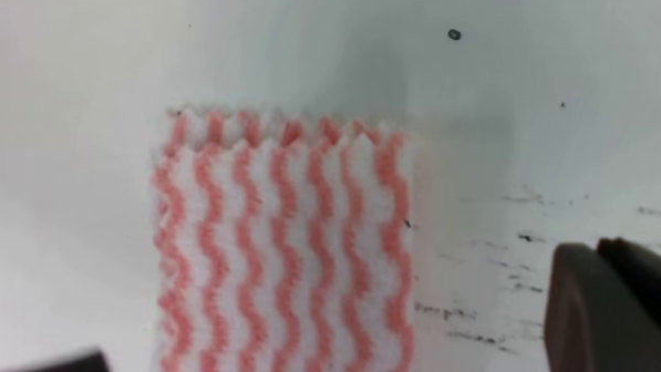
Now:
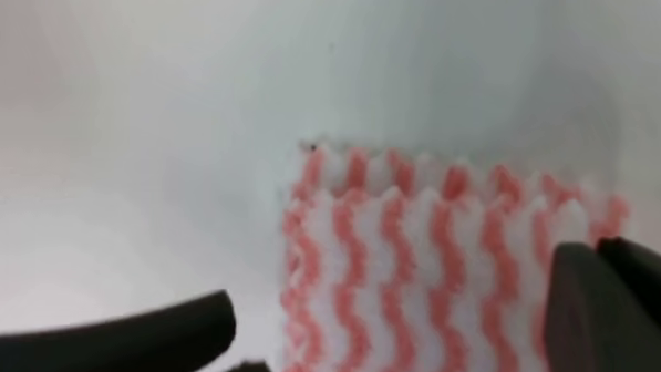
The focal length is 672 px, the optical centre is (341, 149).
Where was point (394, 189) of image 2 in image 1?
[243, 141]
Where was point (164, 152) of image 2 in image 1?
[51, 125]
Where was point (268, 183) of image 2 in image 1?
[141, 145]
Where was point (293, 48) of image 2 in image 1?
[157, 31]
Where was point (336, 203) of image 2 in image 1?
[196, 156]
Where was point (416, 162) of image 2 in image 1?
[261, 119]
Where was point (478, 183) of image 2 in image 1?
[308, 132]
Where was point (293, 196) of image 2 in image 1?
[163, 154]
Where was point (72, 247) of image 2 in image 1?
out of view
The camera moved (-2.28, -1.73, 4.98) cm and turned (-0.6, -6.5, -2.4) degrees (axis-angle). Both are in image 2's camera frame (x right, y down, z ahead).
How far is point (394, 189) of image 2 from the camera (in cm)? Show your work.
Match in image 1: (243, 141)
Lens distortion: small
Without the rotation = (243, 141) rotated by (0.6, 6.5, 2.4) degrees = (320, 132)
Shift in x = 320 - 394 = -74 px
Pixels from centre = 320 - 341 = -21 px
Depth = (focal length * move right - pixels from centre * move ahead) / shift = (672 * (-2.28) - (-21) * 4.98) / (-74) = (-1532.16 - (-104.58)) / (-74) = -1427.58 / (-74) = 19.3 cm
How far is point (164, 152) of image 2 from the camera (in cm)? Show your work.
Match in image 1: (51, 125)
Lens distortion: small
Without the rotation = (51, 125) rotated by (0.6, 6.5, 2.4) degrees = (139, 109)
Shift in y = 109 - 152 = -43 px
Pixels from centre = 109 - 149 = -40 px
Depth = (focal length * move down - pixels from centre * move ahead) / shift = (672 * (-1.73) - (-40) * 4.98) / (-43) = (-1162.56 - (-199.2)) / (-43) = -963.36 / (-43) = 22.4 cm
